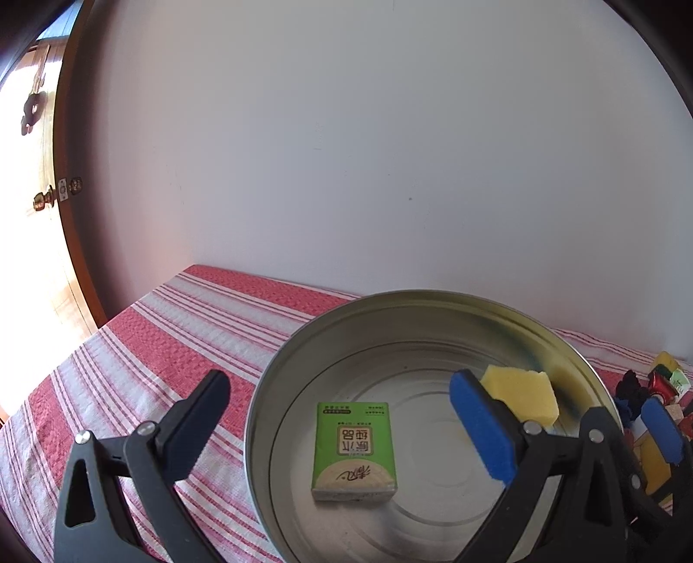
The surface at (x=252, y=428): more than 8.2 centimetres from the lens or not? Yes or no? -> yes
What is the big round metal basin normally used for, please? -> It is normally used for holding, mixing or washing things.
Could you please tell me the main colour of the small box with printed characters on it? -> The small box is mainly green.
Depth of the surface at (x=305, y=144) from the viewer? Roughly is fine. Write numbers in words. -> twenty-nine centimetres
How far is the surface at (x=492, y=391) from me, looking through this camera? Roughly is fine. Write numbers in words. -> eighteen centimetres
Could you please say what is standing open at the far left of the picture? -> A wooden door
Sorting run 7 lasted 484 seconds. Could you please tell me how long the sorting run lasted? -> The sorting run lasted 484 seconds.
the spot seen at (x=277, y=376) further than 9 centimetres from cam
Yes or no? -> yes
